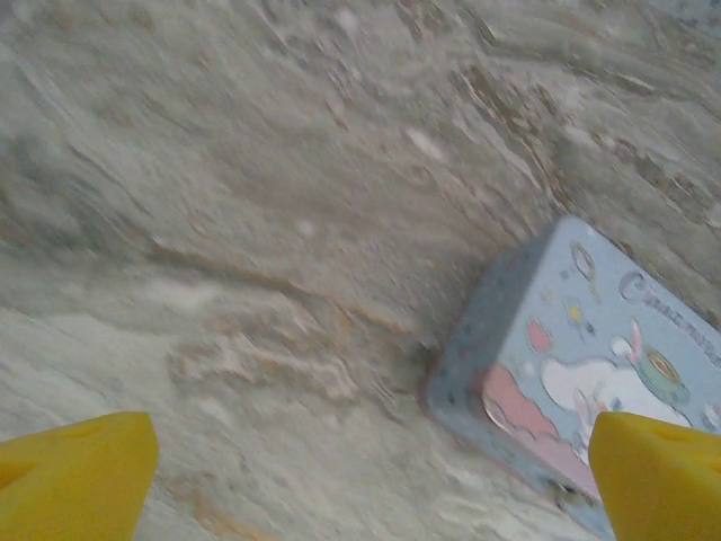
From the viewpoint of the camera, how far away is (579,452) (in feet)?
0.688

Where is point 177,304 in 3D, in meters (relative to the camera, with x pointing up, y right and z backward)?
(-0.018, -0.102, -0.238)

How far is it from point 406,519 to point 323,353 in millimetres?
104

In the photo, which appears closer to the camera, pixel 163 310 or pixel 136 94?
pixel 163 310

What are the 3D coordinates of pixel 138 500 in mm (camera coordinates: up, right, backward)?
(-46, -46, -88)

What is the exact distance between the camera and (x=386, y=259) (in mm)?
287

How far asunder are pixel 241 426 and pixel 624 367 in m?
0.205

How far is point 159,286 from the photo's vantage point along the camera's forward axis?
0.237m

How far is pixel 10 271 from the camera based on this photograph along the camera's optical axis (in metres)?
0.217

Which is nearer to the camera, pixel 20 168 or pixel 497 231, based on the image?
pixel 20 168

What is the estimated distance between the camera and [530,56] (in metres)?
0.387

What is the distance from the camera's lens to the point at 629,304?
0.799 ft

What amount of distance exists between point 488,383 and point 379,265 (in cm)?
10.9

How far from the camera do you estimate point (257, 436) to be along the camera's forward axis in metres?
0.234

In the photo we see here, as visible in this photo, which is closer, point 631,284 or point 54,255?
point 54,255

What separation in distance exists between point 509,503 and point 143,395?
8.74 inches

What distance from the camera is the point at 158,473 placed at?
8.45 inches

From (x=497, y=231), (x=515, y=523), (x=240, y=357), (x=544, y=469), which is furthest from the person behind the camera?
(x=497, y=231)

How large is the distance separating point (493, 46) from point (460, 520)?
36.2 cm

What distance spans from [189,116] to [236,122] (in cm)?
2.7

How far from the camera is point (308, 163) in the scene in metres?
0.287

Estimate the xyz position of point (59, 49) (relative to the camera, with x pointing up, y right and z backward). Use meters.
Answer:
(0.129, -0.178, -0.253)

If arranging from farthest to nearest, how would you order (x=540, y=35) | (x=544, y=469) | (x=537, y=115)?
1. (x=540, y=35)
2. (x=537, y=115)
3. (x=544, y=469)
